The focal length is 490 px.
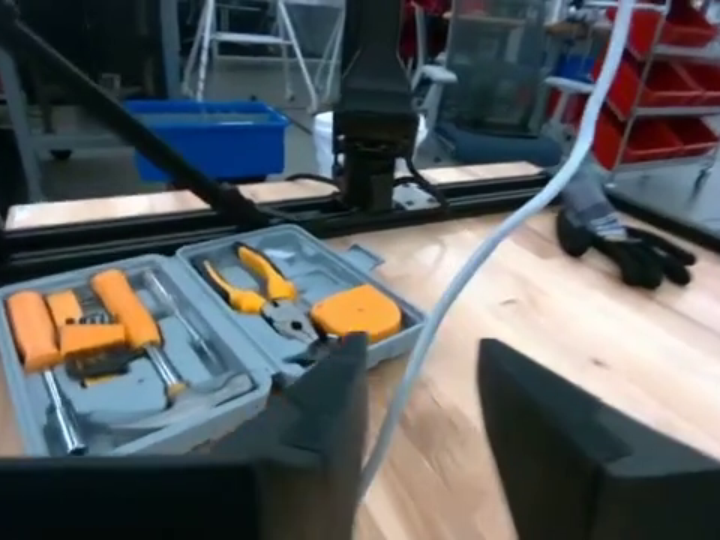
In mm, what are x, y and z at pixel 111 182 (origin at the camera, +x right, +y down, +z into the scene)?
(-1238, -439, 2466)

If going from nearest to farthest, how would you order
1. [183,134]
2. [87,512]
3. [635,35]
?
[87,512] → [183,134] → [635,35]

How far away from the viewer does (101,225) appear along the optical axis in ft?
1.51

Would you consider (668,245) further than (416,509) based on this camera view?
Yes

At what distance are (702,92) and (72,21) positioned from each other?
3.62 metres

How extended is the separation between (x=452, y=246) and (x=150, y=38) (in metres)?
2.60

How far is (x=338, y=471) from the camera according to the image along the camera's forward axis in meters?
0.07

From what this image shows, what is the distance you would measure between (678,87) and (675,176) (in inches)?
41.25

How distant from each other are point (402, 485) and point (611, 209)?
467 millimetres

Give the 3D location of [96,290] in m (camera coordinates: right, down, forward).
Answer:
(-0.196, 0.015, 0.368)

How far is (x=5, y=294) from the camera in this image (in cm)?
34.6

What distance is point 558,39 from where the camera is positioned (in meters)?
3.06

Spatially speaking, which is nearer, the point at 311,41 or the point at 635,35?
the point at 635,35

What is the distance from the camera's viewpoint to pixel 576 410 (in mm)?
70

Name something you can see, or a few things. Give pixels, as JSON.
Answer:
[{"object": "cord", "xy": [455, 282]}]

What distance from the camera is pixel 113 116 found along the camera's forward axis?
1.237ft

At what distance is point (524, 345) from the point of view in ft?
1.23

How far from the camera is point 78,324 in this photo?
12.64 inches
